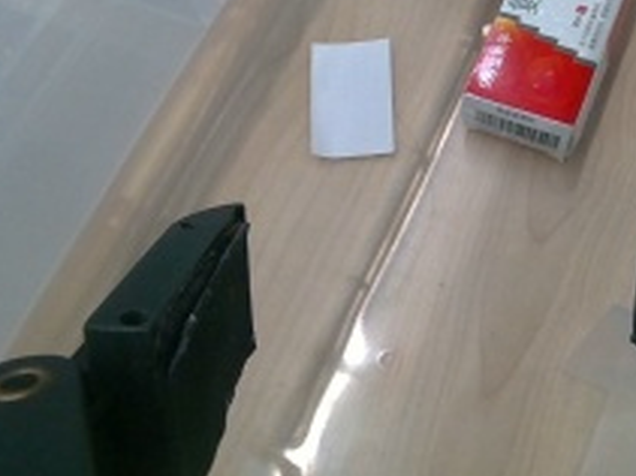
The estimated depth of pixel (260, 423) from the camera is 0.226 m.
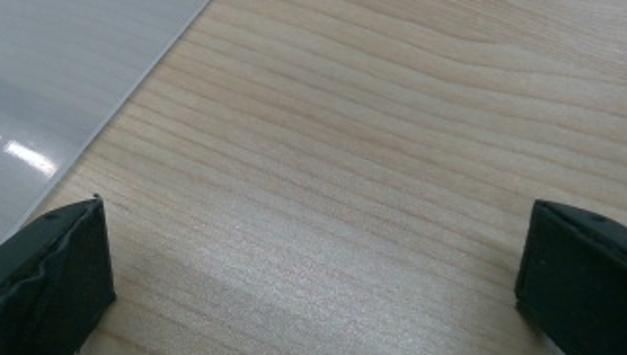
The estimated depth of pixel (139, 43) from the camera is 0.128 m.
